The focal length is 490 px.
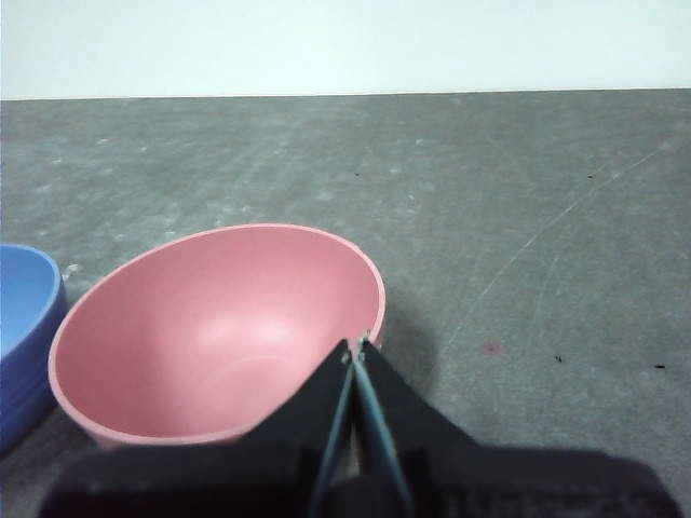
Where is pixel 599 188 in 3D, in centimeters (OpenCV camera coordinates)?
(22.2, -6.3, 44.3)

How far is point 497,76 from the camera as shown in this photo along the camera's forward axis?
2.309 ft

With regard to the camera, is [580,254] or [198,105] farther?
[198,105]

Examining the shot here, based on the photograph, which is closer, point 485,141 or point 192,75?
point 485,141

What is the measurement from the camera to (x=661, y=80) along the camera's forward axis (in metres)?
0.666

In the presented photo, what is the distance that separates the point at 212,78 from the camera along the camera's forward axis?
78.4 cm

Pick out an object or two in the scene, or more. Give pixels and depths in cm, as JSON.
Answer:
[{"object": "red bowl", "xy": [215, 329], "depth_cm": 29.3}]

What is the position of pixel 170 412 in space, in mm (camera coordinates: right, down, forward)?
(-96, 81, 256)

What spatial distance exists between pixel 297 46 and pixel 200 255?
54.7cm

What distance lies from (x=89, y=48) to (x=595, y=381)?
86.9 cm

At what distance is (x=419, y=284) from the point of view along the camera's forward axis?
1.141 ft

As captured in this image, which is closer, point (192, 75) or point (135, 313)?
point (135, 313)

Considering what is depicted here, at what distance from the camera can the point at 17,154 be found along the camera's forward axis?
62.9cm

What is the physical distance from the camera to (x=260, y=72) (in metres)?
0.765

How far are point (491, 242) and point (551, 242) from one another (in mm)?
44

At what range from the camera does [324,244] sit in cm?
27.3

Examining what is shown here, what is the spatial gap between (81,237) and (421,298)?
311mm

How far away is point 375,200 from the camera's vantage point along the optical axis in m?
0.459
